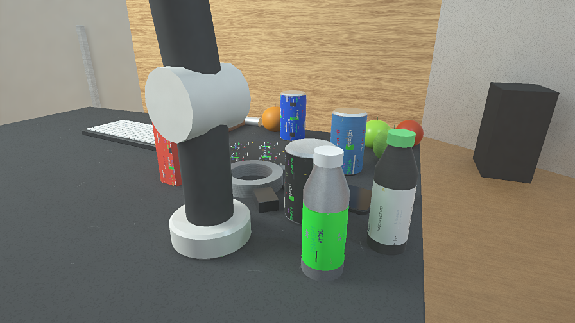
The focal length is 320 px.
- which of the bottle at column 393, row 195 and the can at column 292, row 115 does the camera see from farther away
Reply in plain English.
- Between the can at column 292, row 115 and the bottle at column 393, row 195, the one that lies farther from the camera is the can.
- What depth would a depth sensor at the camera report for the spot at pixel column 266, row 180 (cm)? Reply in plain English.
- The distance from the camera to the spot at pixel column 266, row 180 comes out to 54.0 cm.
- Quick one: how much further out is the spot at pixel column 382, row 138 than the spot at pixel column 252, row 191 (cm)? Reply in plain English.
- The distance from the camera to the spot at pixel column 382, row 138 minus the distance to the spot at pixel column 252, row 191 comes out to 12.9 cm.
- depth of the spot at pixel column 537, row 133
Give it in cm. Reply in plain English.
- The spot at pixel column 537, row 133 lies at roughly 231.3 cm from the camera.
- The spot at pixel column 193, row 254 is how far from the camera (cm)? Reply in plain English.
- Seen from the camera, the spot at pixel column 193, row 254 lies at a depth of 37.9 cm.
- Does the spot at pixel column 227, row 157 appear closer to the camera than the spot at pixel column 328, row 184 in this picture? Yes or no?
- no
